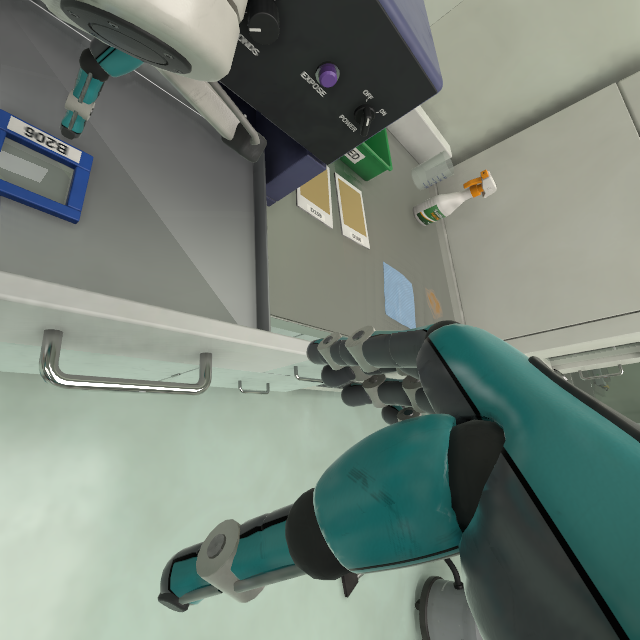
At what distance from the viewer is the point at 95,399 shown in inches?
43.49

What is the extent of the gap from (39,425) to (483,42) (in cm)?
155.3

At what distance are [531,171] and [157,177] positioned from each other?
46.59 inches

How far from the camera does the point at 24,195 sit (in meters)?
0.287

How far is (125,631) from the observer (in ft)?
3.324

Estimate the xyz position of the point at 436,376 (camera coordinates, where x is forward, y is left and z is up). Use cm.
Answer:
(7.1, -2.2, -1.1)

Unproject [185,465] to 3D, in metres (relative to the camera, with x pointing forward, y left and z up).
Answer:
(1.259, 0.453, -0.490)

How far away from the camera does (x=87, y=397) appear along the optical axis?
3.576 ft

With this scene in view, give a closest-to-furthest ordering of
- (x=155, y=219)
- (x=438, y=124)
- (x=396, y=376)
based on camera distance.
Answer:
(x=155, y=219) → (x=438, y=124) → (x=396, y=376)

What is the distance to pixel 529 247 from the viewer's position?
3.716 ft

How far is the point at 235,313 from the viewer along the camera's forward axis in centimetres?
42.6

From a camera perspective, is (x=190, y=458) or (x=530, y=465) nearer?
(x=530, y=465)

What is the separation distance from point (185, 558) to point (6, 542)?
46.18 inches

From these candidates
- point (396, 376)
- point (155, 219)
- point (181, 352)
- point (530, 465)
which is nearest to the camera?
point (530, 465)

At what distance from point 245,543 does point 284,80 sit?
419mm

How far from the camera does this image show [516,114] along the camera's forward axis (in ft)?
4.032

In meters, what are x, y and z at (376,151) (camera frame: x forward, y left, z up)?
(0.909, -0.137, 0.409)

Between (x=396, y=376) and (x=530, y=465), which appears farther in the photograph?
(x=396, y=376)

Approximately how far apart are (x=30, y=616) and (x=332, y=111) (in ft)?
4.103

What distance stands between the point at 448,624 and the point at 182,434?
1676 mm

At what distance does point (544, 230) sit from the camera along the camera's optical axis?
3.656ft

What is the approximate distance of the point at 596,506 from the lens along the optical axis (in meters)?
0.040

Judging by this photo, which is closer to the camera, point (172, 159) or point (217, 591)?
point (217, 591)
